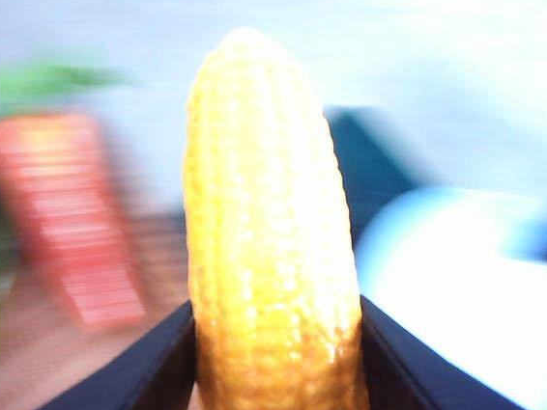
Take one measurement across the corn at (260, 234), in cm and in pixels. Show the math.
Physical size ≈ 3.9 cm
Edges: (187, 240), (349, 228)
Size in the image = √((349 - 187)² + (240 - 228)²) = 162 px
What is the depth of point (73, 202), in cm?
27.2
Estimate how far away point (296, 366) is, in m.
0.09
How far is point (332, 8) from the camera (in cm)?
53.4
